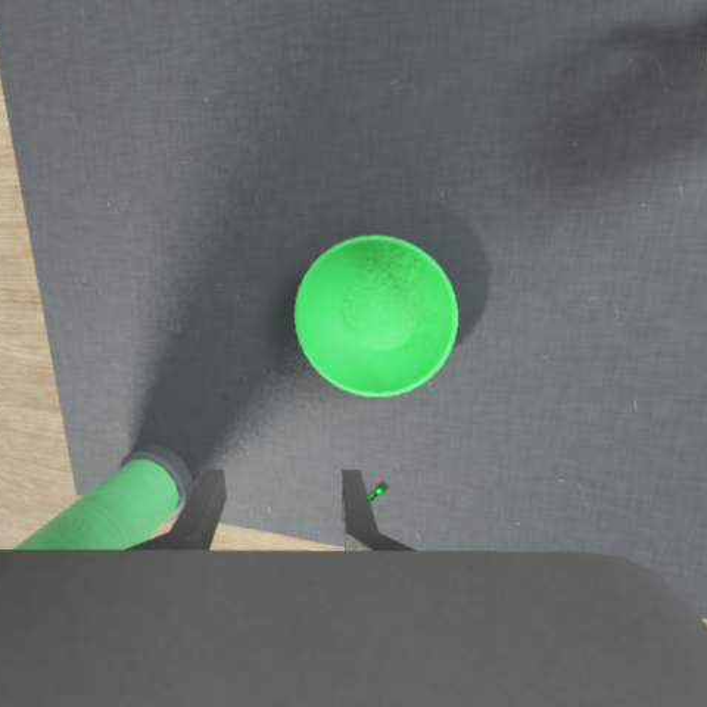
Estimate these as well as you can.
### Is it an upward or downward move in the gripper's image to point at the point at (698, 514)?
Down.

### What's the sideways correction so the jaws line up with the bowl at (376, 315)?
Right by 5.8 cm.

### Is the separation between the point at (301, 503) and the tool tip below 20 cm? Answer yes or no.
No.

